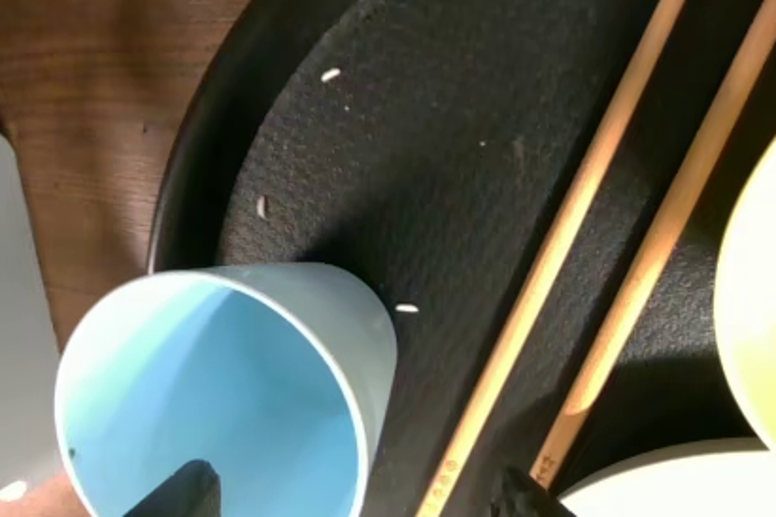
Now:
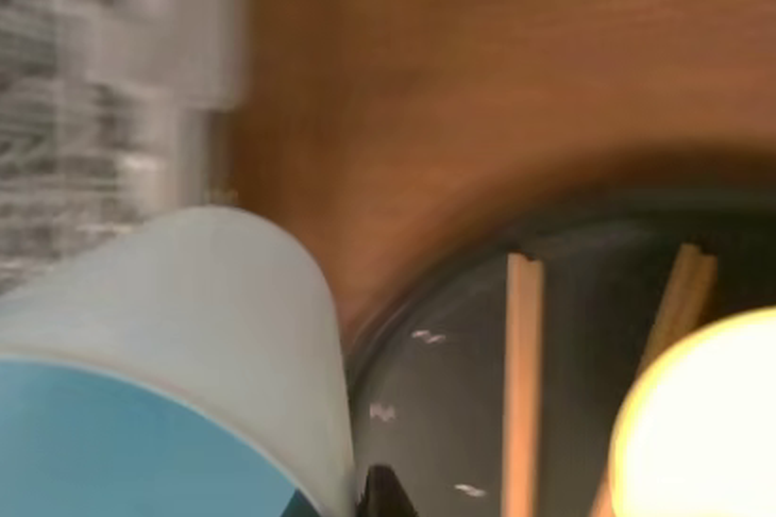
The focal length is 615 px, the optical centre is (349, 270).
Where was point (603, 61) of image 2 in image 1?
out of view
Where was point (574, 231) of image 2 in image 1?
out of view
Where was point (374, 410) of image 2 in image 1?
[240, 209]
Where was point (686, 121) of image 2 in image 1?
out of view
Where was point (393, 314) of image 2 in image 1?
[259, 42]
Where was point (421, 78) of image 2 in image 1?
out of view
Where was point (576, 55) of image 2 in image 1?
out of view
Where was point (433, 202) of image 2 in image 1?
out of view
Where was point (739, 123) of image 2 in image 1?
out of view
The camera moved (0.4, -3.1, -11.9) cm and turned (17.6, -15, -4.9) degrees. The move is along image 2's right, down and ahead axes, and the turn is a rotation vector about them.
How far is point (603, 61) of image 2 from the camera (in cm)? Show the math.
In image 1: out of view, so can't triangulate
Depth by eye ~ 25.8 cm
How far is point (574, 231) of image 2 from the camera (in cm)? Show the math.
In image 1: out of view, so can't triangulate
Depth by eye ~ 26.3 cm
